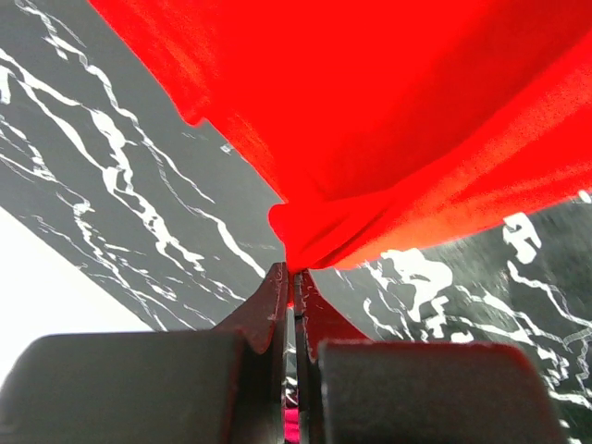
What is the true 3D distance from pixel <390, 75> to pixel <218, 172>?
103 mm.
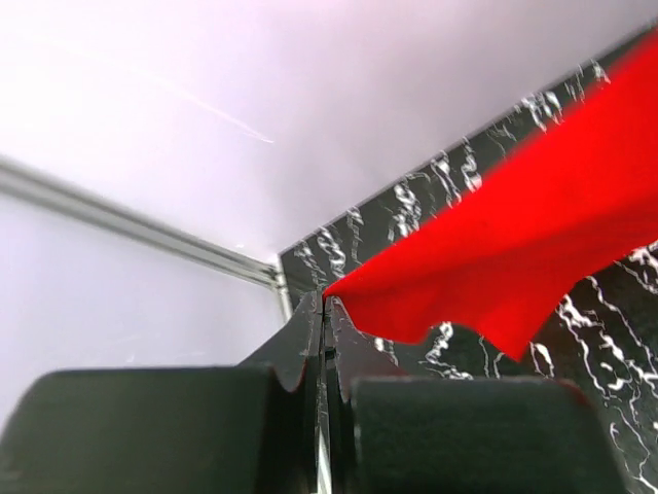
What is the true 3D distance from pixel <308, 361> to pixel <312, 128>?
490 mm.
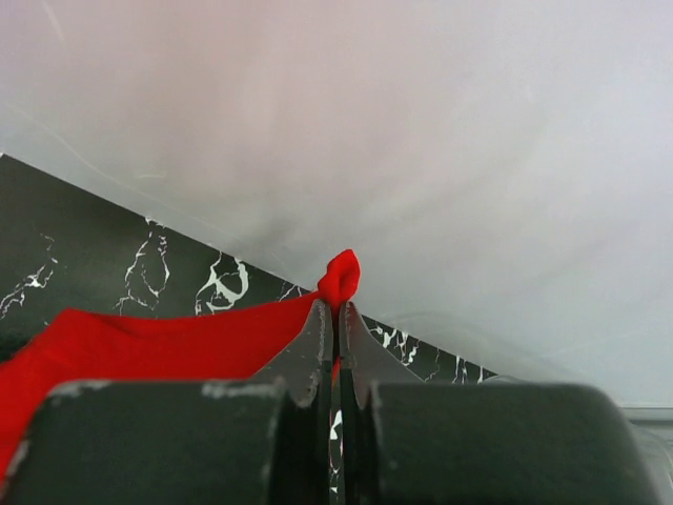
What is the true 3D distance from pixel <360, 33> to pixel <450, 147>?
54 mm.
